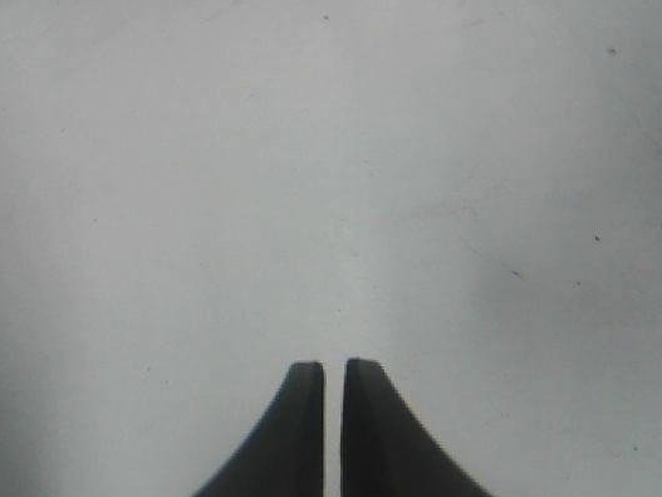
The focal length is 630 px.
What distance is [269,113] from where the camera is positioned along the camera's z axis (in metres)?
0.240

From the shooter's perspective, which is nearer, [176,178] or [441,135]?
[441,135]

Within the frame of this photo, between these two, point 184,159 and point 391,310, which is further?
point 184,159

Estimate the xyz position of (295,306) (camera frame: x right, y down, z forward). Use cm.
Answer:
(-1.3, 2.2, 23.8)

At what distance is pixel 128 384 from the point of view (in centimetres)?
25.7

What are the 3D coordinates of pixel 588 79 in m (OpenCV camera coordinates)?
(0.085, -0.056, 0.210)

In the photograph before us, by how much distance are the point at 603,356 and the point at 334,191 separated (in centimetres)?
10.8

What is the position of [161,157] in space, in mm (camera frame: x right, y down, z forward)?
(-68, -36, 253)

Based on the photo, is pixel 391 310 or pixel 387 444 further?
pixel 391 310

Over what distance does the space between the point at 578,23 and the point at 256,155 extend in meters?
0.122

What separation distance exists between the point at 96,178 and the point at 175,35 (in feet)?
0.218

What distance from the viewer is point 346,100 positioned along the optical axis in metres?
0.232

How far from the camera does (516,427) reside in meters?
0.217

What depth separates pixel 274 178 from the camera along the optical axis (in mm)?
240

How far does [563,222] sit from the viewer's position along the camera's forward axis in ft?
0.696

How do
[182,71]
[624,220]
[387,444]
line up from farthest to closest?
[182,71], [624,220], [387,444]

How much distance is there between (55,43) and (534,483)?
253mm

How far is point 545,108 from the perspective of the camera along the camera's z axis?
0.213 meters

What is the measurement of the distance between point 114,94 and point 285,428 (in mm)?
206

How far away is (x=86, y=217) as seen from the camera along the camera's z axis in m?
0.262

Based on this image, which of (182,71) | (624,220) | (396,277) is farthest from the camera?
(182,71)

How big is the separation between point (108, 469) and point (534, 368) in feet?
0.572

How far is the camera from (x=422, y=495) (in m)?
0.075
